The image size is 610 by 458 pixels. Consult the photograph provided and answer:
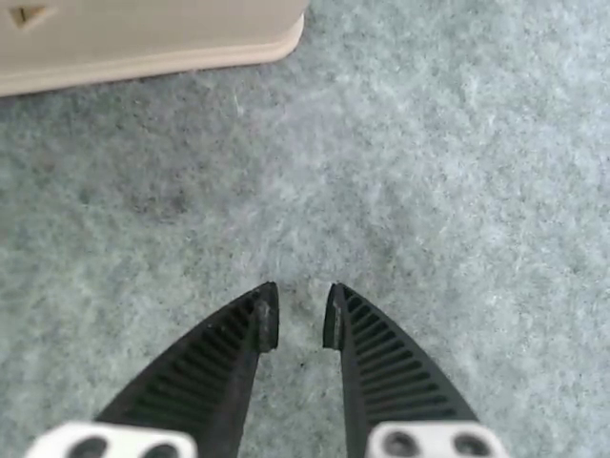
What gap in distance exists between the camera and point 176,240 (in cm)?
13.7

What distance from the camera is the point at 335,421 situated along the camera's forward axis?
148mm

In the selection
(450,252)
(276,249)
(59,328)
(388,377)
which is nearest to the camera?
(388,377)

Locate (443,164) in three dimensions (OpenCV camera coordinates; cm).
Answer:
(5.3, -2.7, 17.5)

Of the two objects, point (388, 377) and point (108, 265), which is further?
point (108, 265)

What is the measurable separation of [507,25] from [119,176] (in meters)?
0.179

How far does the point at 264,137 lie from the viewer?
15.0 cm

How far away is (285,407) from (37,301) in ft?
0.269

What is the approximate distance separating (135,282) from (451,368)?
0.389ft

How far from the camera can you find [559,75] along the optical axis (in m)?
0.205

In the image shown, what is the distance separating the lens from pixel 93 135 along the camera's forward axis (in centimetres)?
13.2

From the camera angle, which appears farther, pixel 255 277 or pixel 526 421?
pixel 526 421

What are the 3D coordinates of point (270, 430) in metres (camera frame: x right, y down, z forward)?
(-0.014, 0.065, 0.140)

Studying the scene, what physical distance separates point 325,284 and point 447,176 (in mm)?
69

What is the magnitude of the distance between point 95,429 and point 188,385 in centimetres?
2.1

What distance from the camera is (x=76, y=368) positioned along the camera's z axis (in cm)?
12.5

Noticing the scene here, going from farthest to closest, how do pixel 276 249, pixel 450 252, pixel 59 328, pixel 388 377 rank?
pixel 450 252
pixel 276 249
pixel 59 328
pixel 388 377

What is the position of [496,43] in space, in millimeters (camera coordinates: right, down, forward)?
(82, -84, 193)

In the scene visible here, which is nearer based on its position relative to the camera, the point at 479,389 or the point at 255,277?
the point at 255,277

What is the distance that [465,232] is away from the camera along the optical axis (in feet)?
0.573

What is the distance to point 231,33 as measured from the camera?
0.119 metres

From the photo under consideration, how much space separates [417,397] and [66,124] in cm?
12.4

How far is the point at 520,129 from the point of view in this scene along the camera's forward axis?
7.55 inches
